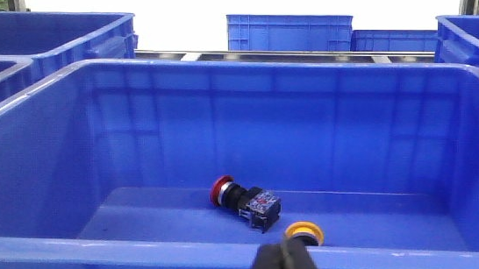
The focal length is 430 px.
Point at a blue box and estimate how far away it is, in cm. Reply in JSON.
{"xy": [252, 32], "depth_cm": 147.9}
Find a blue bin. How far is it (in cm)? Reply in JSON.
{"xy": [421, 166], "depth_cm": 50.6}
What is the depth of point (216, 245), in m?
0.193
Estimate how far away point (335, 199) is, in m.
0.516
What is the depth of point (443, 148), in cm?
49.2
